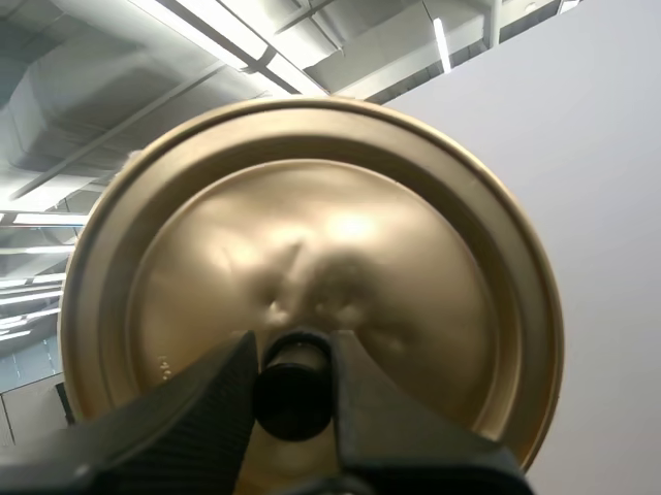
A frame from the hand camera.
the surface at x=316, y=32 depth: 9.1 feet
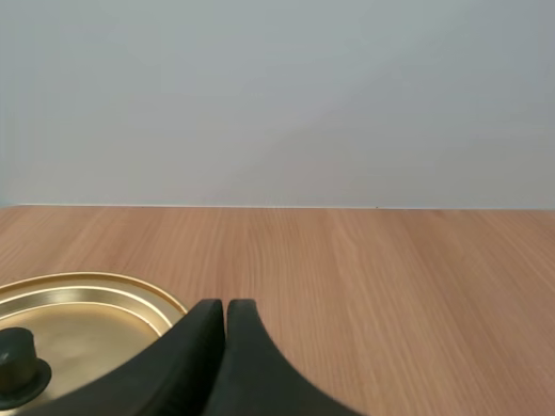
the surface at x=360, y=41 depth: 1.4 feet
